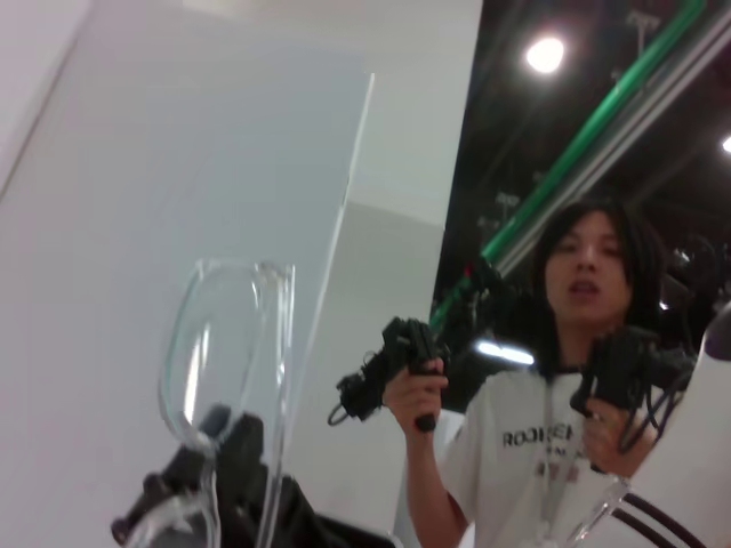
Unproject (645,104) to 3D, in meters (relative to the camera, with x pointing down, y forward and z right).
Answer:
(-0.778, 3.157, 1.292)

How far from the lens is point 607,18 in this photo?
3.586 meters

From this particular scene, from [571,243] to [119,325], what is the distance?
64.6 cm

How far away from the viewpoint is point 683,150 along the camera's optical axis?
367.4 cm

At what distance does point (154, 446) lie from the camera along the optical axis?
2.444ft

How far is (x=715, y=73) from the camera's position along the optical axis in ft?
10.796

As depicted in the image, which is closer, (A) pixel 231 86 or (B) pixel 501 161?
(A) pixel 231 86

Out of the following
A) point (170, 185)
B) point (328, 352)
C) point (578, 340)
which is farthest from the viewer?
point (328, 352)

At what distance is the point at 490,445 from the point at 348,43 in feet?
5.865

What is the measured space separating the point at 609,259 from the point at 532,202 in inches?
129.49

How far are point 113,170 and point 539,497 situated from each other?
676 millimetres

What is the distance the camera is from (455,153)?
233.9 centimetres

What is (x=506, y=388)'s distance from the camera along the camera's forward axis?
1.025 metres

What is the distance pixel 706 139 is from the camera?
3.574 m

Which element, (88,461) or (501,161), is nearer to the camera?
(88,461)

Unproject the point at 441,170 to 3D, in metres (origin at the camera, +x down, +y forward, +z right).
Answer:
(-0.353, 2.301, 0.275)

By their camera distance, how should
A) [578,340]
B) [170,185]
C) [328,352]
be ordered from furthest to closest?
[328,352]
[578,340]
[170,185]

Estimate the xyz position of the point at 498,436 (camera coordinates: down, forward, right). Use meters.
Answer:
(0.226, 0.985, 0.198)

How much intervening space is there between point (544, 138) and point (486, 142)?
1.192 ft

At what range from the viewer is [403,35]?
2.481 meters

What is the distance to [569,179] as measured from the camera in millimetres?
3837

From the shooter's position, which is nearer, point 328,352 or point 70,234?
point 70,234

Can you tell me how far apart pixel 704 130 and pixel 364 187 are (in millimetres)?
2216
